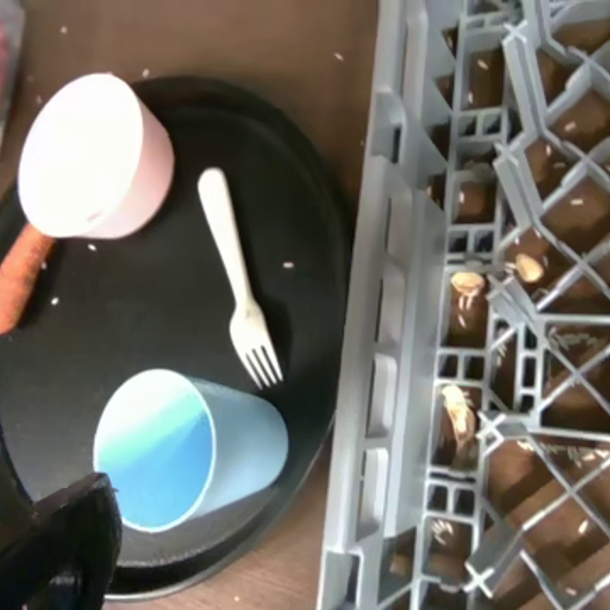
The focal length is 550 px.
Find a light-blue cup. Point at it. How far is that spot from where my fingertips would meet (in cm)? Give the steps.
Where the fingertips would meet: pixel (360, 506), depth ≈ 9.5 cm
Light-blue cup: pixel (190, 438), depth ≈ 31.3 cm
Ahead = object depth - fingertip depth = 31.3 - 9.5 = 21.8 cm
Right of the fingertips ≈ -9.7 cm
Down from the fingertips ≈ 4.1 cm
Total distance = sqrt(ahead^2 + right^2 + down^2) = sqrt(21.8^2 + (-9.7)^2 + 4.1^2) = 24.2 cm
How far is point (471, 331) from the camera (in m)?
0.30
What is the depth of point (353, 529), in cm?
21.3
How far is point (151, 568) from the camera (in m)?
0.36
